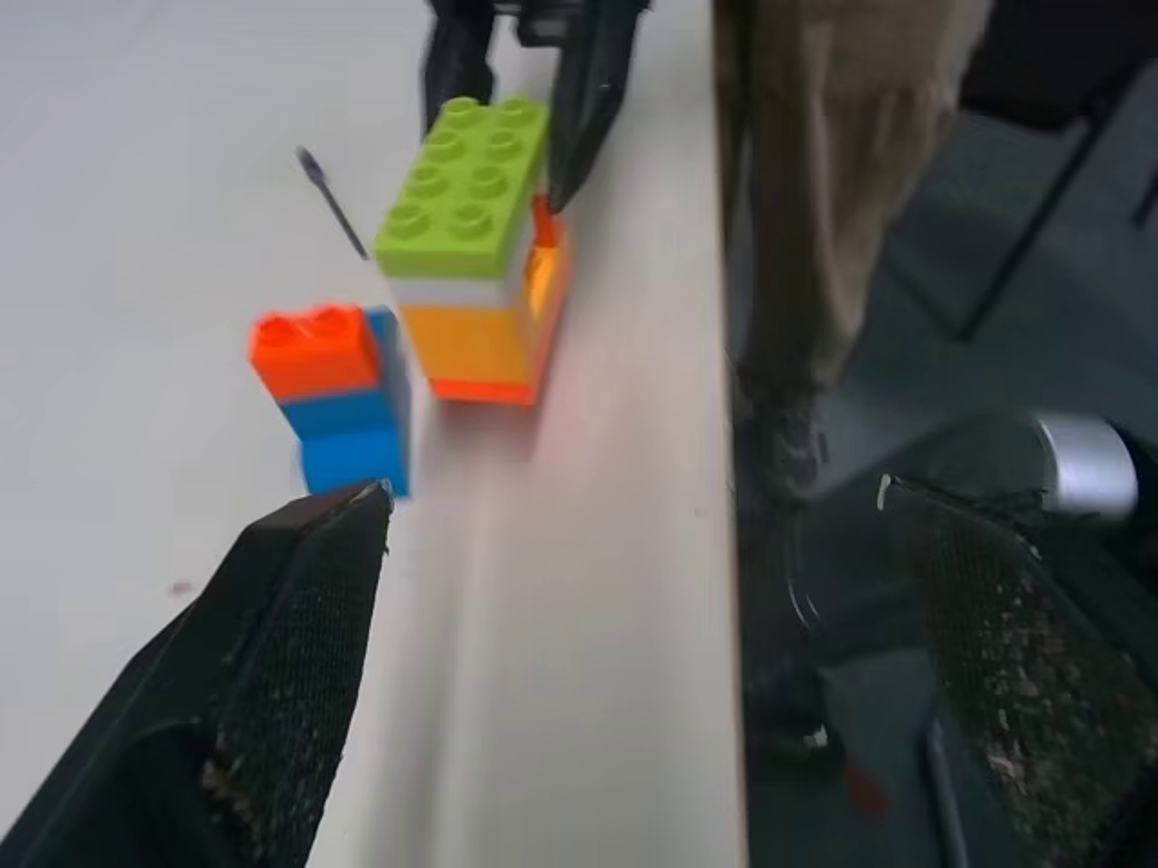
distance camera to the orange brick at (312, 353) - 18.9 cm
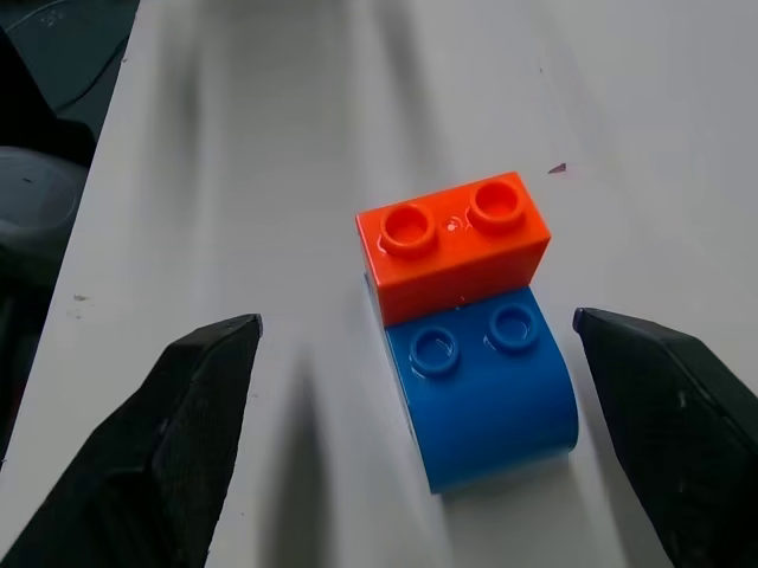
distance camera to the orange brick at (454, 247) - 8.9 cm
